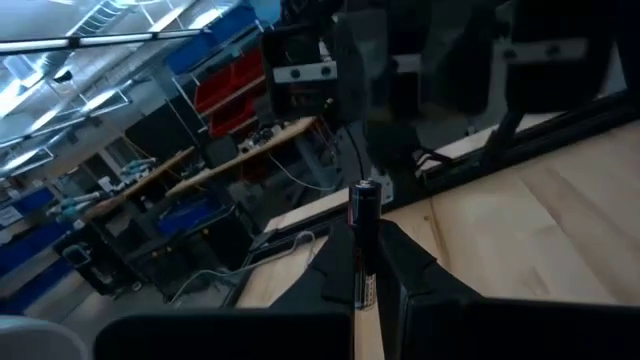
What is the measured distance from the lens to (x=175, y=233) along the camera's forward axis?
2.807m

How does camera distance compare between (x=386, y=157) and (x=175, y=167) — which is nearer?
(x=386, y=157)

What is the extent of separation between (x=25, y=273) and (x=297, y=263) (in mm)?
5091

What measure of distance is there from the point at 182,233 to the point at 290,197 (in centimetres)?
109.1

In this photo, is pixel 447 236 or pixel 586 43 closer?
pixel 586 43

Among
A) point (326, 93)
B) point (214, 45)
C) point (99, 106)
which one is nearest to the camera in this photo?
point (326, 93)

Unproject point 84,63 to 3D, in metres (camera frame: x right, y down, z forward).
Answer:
(-3.317, -1.665, 4.472)

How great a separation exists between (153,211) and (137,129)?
5.202ft

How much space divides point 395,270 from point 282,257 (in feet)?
2.012

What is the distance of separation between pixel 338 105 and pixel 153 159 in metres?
4.323

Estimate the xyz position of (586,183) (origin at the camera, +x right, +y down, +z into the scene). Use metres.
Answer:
(0.339, 0.001, 0.411)

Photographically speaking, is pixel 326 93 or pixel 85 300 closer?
pixel 326 93

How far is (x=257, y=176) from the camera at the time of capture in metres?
3.455

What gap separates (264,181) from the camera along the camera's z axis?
3603mm

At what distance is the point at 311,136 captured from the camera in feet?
9.611

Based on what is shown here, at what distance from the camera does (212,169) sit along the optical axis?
294.2cm

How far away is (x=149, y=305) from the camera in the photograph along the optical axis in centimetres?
295.2

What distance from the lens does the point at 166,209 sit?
3363mm

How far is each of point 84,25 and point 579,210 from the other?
4857 mm

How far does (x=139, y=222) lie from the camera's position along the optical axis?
322.0 cm

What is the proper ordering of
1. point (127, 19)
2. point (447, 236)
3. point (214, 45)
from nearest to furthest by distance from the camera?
point (447, 236)
point (214, 45)
point (127, 19)

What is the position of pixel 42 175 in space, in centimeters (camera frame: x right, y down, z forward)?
(-395.3, -10.3, 453.0)

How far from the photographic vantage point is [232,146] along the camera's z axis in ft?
9.200
